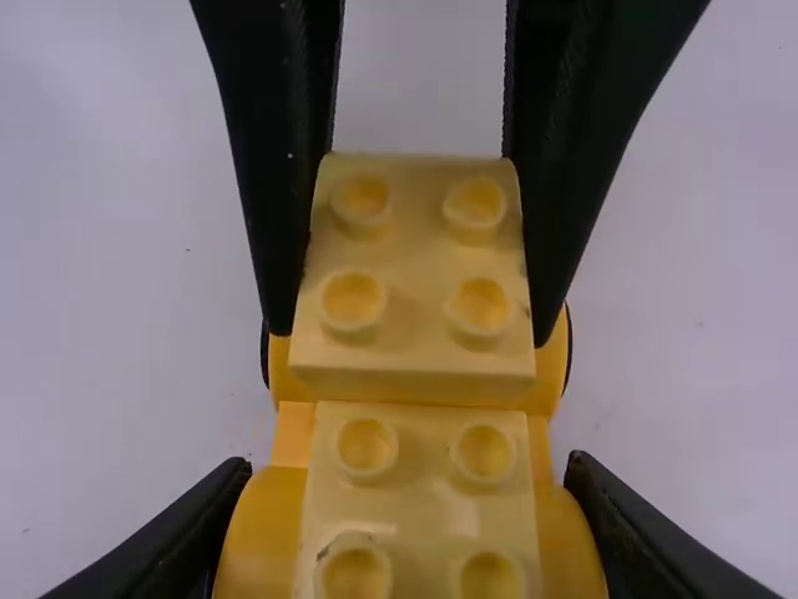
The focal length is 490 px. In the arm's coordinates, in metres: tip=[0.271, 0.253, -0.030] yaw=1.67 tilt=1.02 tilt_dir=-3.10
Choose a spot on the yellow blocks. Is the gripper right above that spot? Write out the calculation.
Yellow blocks: at (417, 276)
Where the gripper would land: (404, 484)
Error right in the image ≈ -0.001 m
Error up in the image ≈ 0.020 m
Image right, in the arm's axes = (cos(yaw), sin(yaw)) = (cos(1.67), sin(1.67)) = (-0.099, 0.995)
Image up, in the arm's axes = (-sin(yaw), cos(yaw)) = (-0.995, -0.099)
Move = error right × image right + error up × image up = -0.001 × (-0.099, 0.995) + 0.020 × (-0.995, -0.099) = (-0.020, -0.003) m
New position = tip + move = (0.271, 0.253) + (-0.020, -0.003) = (0.251, 0.250) m
Length of the move = √((-0.020)² + (-0.003)²) = 0.02022 m
Lined up (within 0.02 m)? 0.02022 ≥ 0.02, so no
